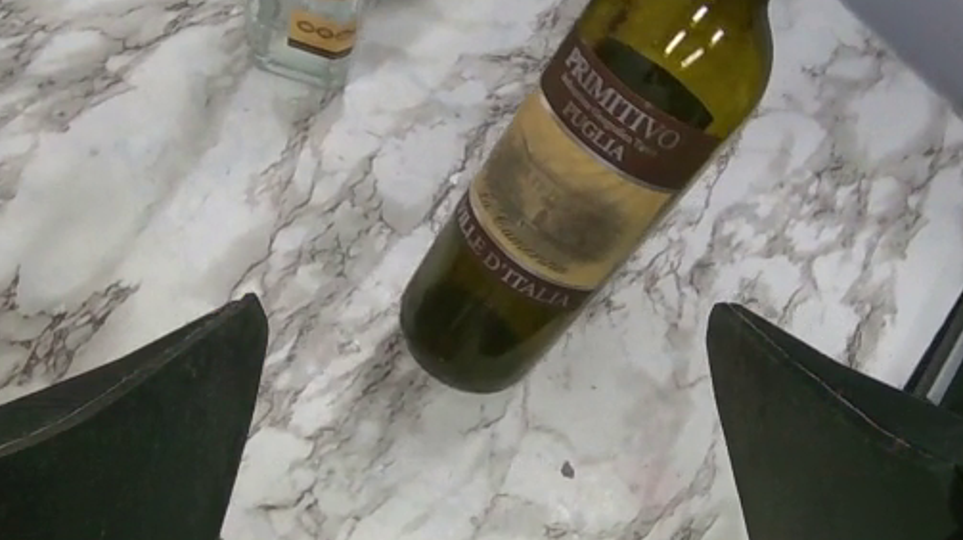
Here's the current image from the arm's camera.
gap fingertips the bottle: 0.134 meters
